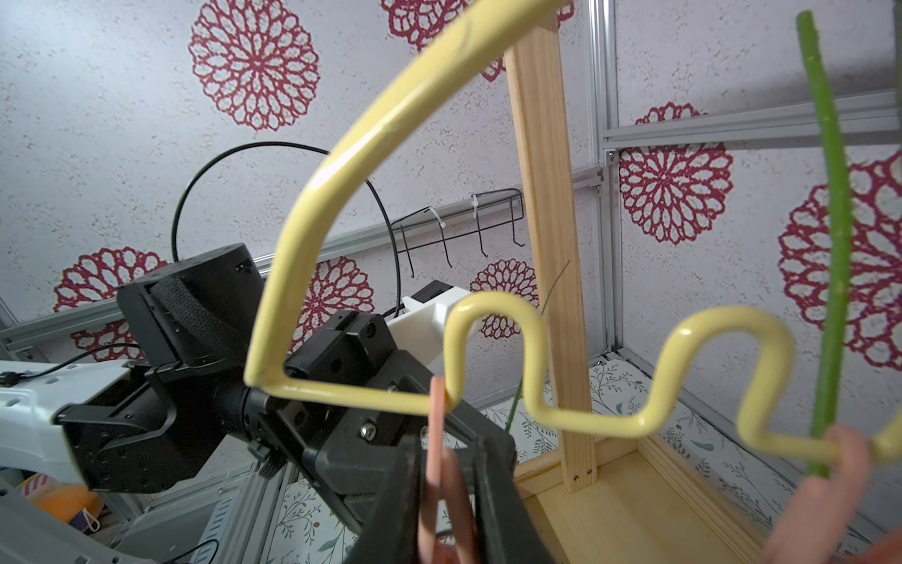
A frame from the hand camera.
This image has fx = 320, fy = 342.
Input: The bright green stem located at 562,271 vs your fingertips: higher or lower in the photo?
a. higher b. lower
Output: a. higher
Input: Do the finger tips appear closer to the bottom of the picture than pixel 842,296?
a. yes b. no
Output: a. yes
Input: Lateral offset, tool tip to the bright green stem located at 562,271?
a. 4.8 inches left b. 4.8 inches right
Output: b. 4.8 inches right
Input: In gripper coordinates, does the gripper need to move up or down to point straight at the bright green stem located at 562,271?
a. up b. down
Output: b. down
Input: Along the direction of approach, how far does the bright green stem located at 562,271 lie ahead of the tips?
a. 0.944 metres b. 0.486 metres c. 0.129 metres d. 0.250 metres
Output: d. 0.250 metres
